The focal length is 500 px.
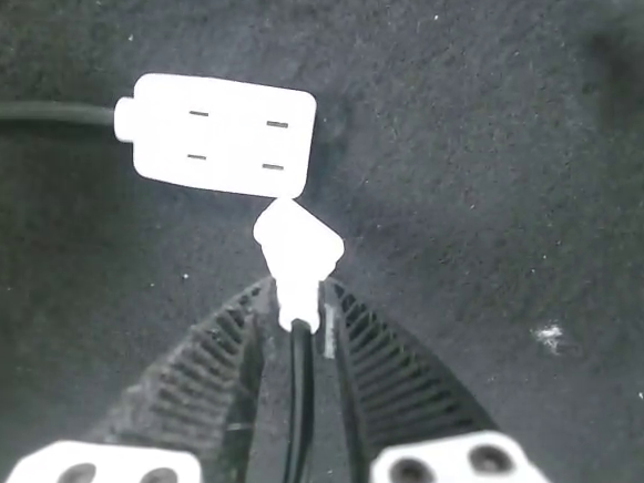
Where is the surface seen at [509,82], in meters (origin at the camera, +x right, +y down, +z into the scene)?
(0.059, -0.050, 0.157)

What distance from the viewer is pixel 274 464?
19.1cm

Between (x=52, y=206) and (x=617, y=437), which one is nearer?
(x=52, y=206)

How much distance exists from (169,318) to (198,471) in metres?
0.106

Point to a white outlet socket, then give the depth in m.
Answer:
[224,134], 0.141 m

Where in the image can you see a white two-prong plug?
[297,252]

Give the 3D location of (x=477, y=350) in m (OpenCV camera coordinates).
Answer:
(0.056, 0.039, 0.181)

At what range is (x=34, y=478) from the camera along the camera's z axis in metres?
0.073

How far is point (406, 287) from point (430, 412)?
0.087 m

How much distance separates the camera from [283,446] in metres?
0.190

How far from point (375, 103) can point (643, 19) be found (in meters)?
0.086

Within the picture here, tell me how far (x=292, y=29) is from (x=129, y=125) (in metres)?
0.056

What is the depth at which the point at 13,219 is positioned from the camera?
16.4 cm

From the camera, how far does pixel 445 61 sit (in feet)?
0.507

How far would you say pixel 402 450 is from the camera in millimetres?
78

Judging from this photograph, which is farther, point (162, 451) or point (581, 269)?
point (581, 269)

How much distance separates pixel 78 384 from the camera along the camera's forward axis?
0.595 ft

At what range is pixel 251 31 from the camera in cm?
15.0
